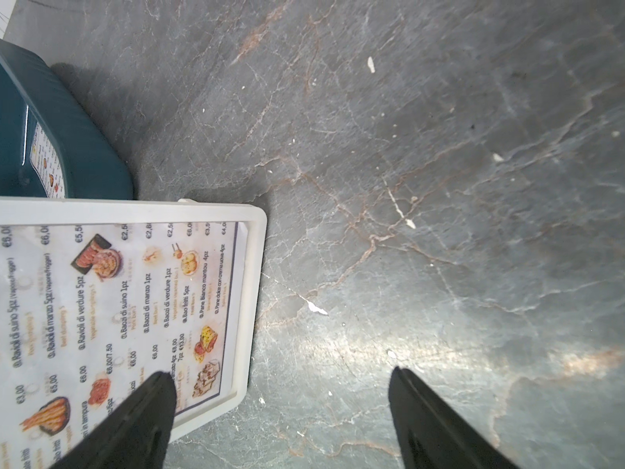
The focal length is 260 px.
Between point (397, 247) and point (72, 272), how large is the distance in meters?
0.176

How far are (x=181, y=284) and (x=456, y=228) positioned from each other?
6.48 inches

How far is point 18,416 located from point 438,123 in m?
0.257

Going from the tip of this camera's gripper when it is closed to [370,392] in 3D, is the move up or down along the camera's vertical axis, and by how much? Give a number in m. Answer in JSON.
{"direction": "down", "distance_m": 0.049}

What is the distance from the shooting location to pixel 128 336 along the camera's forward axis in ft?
0.474

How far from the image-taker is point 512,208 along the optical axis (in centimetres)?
14.0

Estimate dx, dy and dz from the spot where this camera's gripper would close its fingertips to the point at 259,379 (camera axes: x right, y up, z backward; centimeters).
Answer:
(-3.6, -6.8, -13.2)

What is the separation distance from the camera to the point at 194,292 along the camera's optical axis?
0.169 metres

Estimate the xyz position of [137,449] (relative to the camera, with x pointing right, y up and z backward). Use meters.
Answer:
(-0.049, -0.056, -0.067)

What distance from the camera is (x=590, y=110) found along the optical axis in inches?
4.91

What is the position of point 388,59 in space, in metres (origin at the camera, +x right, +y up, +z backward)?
(0.042, 0.093, -0.155)

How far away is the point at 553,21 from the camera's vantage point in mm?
126

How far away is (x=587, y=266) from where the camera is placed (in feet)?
0.430

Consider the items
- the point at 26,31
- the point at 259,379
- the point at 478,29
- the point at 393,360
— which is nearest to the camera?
the point at 478,29

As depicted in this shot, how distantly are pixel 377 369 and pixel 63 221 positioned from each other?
0.636ft

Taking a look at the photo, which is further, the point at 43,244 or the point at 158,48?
the point at 158,48

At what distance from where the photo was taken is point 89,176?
22.5 cm

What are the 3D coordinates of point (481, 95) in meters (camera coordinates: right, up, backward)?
(0.082, 0.064, -0.139)

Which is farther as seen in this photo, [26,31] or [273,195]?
[26,31]

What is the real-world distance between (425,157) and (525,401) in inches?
4.99

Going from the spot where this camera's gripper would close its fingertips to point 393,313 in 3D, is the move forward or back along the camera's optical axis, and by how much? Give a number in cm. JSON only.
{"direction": "forward", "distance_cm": 7.5}

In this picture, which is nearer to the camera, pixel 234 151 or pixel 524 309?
pixel 524 309

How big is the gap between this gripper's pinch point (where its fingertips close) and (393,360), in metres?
0.103

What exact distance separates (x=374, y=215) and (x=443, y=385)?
10.0 cm

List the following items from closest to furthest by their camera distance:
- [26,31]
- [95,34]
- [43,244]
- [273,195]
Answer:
[43,244] → [273,195] → [95,34] → [26,31]

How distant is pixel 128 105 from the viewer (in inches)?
10.61

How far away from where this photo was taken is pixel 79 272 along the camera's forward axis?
0.119 metres
